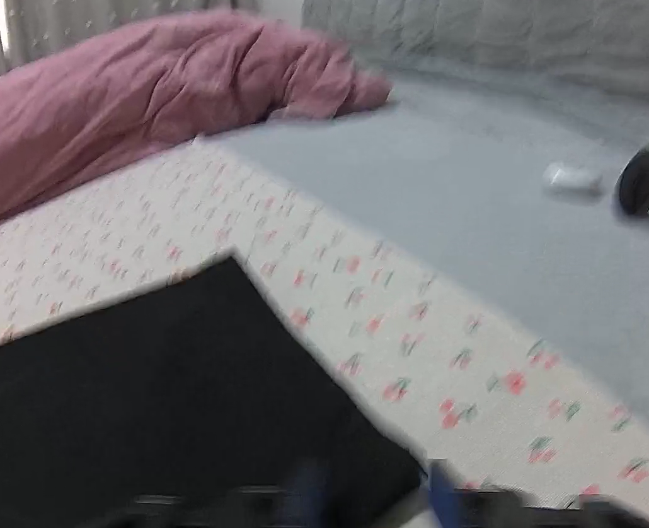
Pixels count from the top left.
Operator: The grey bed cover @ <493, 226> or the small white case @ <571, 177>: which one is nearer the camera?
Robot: the grey bed cover
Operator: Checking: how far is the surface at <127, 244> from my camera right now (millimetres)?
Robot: 400 mm
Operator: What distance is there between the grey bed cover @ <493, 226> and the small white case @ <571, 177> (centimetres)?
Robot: 13.8 cm
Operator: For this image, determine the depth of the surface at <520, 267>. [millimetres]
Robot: 290 mm
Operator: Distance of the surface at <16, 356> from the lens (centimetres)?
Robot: 25.2 cm
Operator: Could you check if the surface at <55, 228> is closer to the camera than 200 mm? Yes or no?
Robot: no
